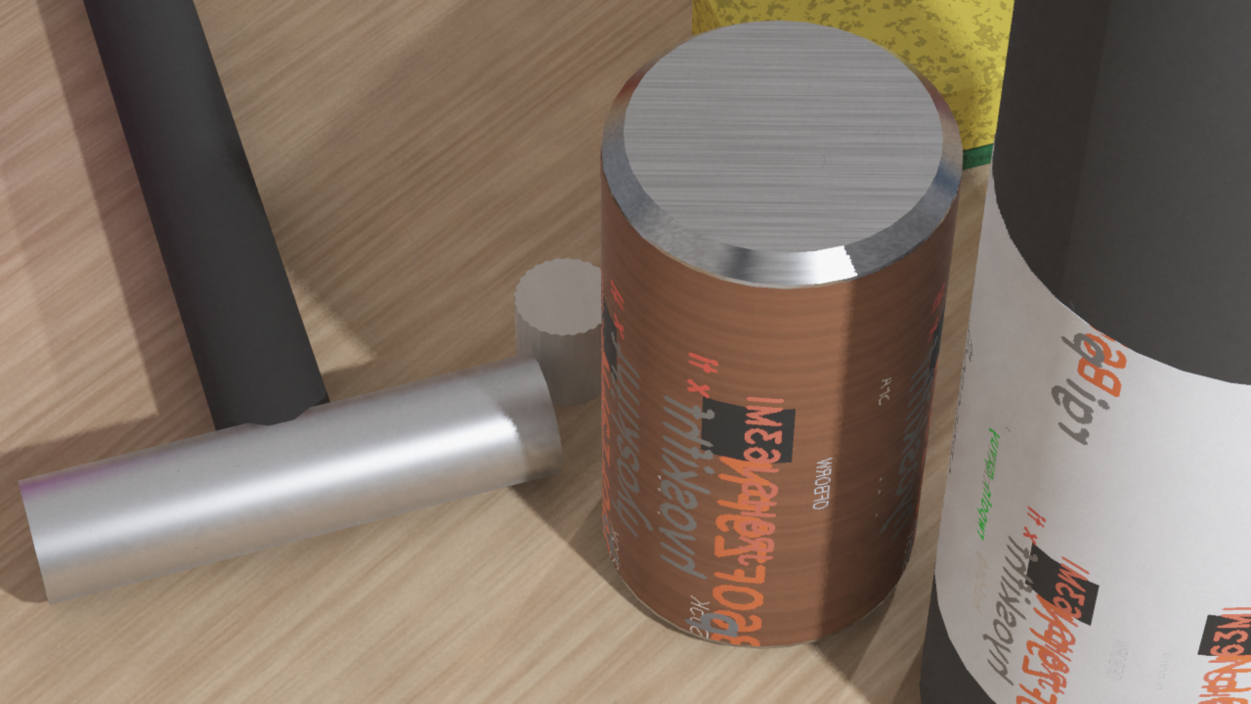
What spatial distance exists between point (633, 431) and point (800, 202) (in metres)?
0.070

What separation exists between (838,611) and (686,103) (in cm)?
12.0

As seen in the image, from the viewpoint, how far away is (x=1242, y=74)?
430 mm

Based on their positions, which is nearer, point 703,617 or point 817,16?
point 703,617

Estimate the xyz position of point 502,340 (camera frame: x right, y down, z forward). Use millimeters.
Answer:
(-27, -2, 685)

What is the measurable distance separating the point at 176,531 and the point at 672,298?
0.132 meters

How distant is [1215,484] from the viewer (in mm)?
499

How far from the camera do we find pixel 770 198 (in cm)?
54.8

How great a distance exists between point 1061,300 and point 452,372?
0.192 m

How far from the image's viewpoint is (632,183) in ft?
1.808

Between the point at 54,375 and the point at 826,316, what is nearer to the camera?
the point at 826,316

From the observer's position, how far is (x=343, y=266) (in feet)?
2.292

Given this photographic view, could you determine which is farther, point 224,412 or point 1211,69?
point 224,412

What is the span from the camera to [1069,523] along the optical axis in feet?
1.717

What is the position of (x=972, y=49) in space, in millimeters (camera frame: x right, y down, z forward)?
(79, -69, 700)

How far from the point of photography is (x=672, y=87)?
0.565 meters

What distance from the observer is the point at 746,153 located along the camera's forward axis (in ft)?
1.820
